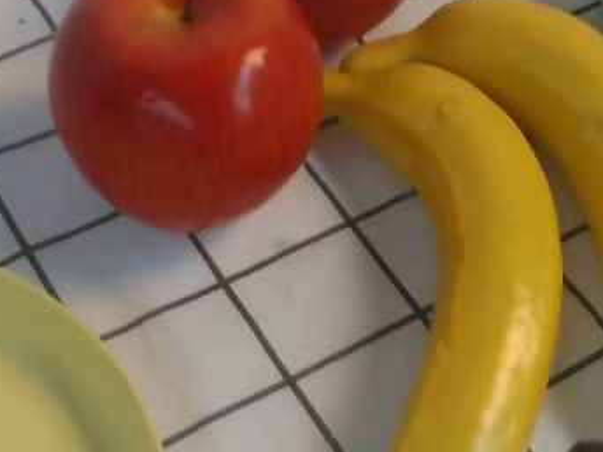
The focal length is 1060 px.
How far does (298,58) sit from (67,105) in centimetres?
6.5

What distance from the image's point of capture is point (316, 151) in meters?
0.353

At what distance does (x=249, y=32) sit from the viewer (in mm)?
291

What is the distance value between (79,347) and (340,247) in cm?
8.8

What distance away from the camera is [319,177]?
0.348 metres

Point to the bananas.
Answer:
(472, 319)

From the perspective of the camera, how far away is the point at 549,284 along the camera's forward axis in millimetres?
287

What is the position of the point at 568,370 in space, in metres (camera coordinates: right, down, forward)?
(0.079, 0.043, 0.312)

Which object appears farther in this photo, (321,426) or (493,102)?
(493,102)

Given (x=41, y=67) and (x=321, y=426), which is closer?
(x=321, y=426)

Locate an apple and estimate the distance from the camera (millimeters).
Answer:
(184, 83), 283 millimeters

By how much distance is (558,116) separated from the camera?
33.2 cm

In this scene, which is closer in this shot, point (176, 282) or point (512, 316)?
point (512, 316)

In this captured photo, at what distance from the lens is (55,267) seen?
32.5 cm

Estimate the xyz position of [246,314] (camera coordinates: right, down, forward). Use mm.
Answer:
(-17, 27, 317)

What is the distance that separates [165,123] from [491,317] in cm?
10.1

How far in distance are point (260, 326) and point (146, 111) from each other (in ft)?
0.243

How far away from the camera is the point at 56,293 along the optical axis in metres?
0.319

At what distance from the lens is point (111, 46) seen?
0.287 metres
